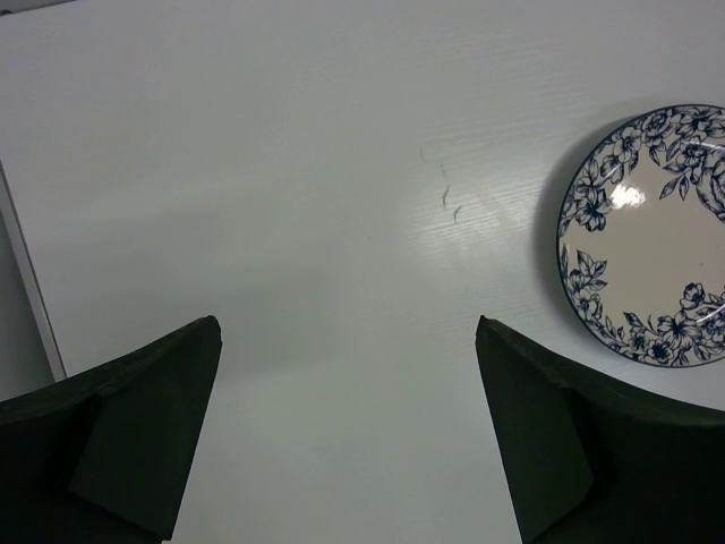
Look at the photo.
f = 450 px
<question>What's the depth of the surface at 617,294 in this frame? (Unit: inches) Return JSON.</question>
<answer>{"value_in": 14.9}</answer>
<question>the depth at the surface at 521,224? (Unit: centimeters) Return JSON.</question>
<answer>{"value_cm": 37.5}</answer>
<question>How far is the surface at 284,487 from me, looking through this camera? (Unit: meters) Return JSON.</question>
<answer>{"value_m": 0.390}</answer>
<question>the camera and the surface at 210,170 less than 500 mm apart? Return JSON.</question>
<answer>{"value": true}</answer>
